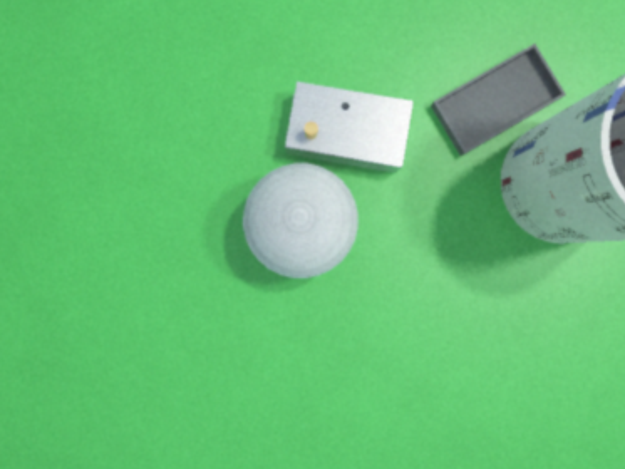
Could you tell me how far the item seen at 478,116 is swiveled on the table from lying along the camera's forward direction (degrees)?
58
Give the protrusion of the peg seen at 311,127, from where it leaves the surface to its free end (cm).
1.3
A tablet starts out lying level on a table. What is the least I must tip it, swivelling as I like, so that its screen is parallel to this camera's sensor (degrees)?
2
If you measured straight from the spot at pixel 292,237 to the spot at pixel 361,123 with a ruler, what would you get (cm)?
9.2
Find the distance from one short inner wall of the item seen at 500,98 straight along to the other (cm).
7.1
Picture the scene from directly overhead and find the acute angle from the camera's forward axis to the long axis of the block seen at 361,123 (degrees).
82
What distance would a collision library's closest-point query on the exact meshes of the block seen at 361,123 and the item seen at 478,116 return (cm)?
1.6
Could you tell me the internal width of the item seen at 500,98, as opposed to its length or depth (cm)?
3.5
